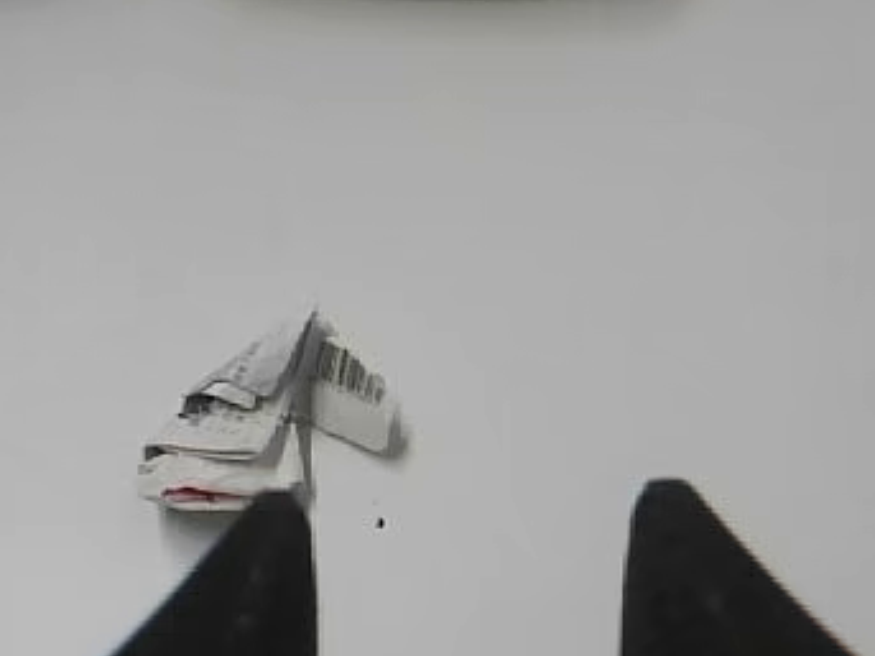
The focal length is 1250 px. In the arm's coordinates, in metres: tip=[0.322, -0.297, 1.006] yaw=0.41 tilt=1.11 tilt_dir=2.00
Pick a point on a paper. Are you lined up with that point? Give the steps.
Paper: at (258, 419)
Where the gripper would land if lowered straight down: below the image
Gap right in the image ≈ -0.064 m
Gap up in the image ≈ 0.153 m
Image right, in the arm's axes = (cos(yaw), sin(yaw)) = (cos(0.41), sin(0.41)) = (0.917, 0.399)
Image up, in the arm's axes = (-sin(yaw), cos(yaw)) = (-0.399, 0.917)
Move = gap right * image right + gap up * image up = -0.064 * (0.917, 0.399) + 0.153 * (-0.399, 0.917) = (-0.120, 0.115) m
Goal = tip + move = (0.322, -0.297) + (-0.120, 0.115) = (0.202, -0.182) m
Distance to move = sqrt((-0.120)^2 + 0.115^2) = 0.166 m
Lined up (within 0.02 m)? 0.166 >= 0.02, so no
